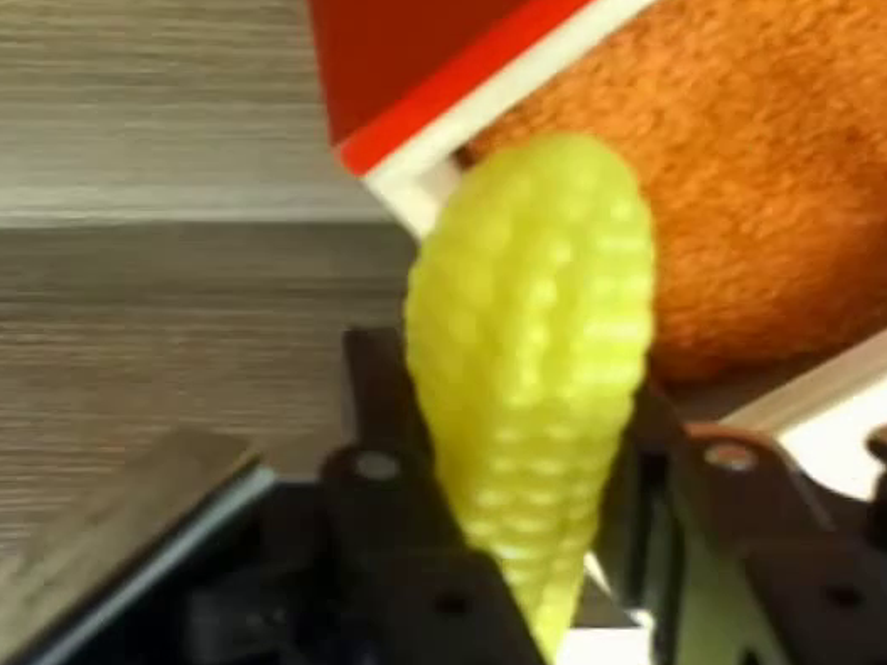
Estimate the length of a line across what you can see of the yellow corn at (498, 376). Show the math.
Actual size ≈ 2.6 cm
Edges: (406, 349), (628, 414)
Size in pixels = √((628 - 406)² + (414 - 349)²) = 231 px
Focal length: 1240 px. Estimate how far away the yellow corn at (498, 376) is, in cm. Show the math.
Distance from the camera = focal length × actual size / size in pixels = 1240 × 2.6 / 231 = 14.0 cm
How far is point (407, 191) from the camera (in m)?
0.193
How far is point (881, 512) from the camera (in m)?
0.119
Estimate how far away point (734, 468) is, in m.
0.126
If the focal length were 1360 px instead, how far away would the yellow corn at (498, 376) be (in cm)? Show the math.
Distance from the camera = focal length × actual size / size in pixels = 1360 × 2.6 / 231 = 15.3 cm
